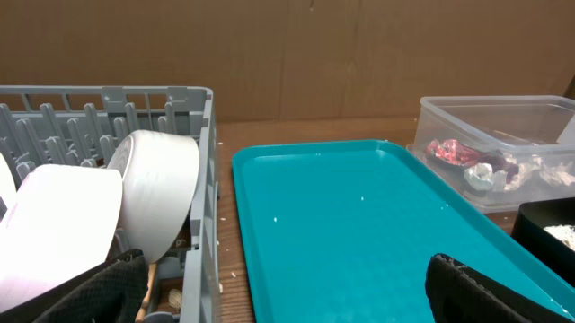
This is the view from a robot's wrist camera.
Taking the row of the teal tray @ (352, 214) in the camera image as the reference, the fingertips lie below it.
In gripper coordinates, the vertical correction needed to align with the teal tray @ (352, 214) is 15.3 cm down.
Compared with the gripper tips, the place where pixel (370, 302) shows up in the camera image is lower.
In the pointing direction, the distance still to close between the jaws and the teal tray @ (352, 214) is 23.5 cm.
